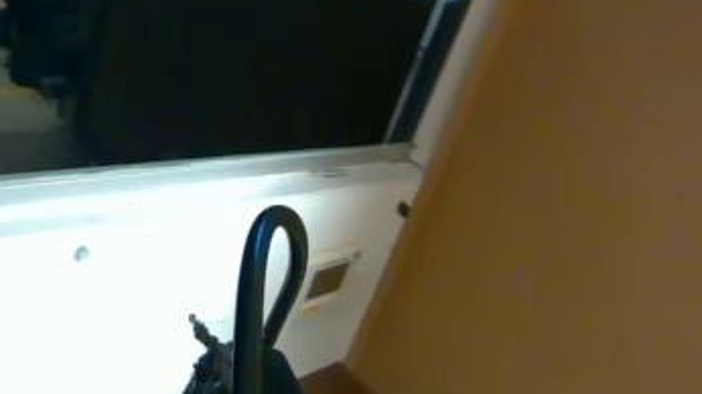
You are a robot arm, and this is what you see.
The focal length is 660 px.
Estimate depth: the surface at (423, 181). [inches]
about 41.3 in
Estimate depth: the surface at (114, 161). [inches]
about 24.9 in
Estimate depth: the surface at (636, 175). [inches]
about 33.8 in
Estimate depth: the surface at (268, 352). [inches]
about 3.6 in
Estimate depth: the surface at (664, 277). [inches]
about 33.8 in
Estimate depth: the surface at (662, 183). [inches]
about 33.1 in
depth from camera for the surface at (394, 102)
[inches]
about 38.0 in
